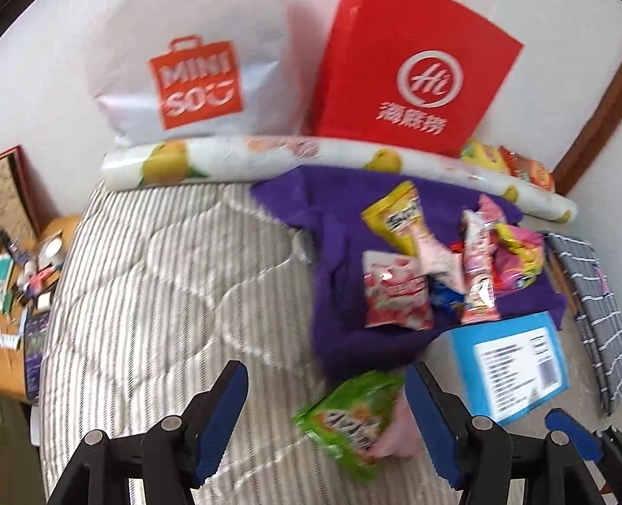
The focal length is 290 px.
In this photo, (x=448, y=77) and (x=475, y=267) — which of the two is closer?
(x=475, y=267)

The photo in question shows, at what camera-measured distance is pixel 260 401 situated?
19.0 centimetres

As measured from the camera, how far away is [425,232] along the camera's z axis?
0.275 metres

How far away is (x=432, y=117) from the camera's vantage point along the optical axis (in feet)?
1.110

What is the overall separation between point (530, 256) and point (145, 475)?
1.205 feet

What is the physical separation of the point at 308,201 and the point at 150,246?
165mm

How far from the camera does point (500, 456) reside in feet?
0.158

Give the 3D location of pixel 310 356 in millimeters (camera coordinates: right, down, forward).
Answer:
(-1, 83, 221)

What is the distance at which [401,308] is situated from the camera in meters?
0.240

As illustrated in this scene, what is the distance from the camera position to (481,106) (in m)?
0.319

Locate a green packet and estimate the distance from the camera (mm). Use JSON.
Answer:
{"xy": [355, 421], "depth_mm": 161}

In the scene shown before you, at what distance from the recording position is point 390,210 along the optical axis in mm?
289

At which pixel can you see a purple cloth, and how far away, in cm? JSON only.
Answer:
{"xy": [331, 229], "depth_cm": 26.9}

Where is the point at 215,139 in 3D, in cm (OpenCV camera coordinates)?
(-10.3, -12.5, 28.4)

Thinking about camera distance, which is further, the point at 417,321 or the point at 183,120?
the point at 183,120

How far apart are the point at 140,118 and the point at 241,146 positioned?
4.92 inches

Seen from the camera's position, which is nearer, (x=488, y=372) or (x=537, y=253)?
(x=488, y=372)

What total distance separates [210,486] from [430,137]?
1.525ft

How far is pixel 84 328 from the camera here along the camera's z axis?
0.191 metres
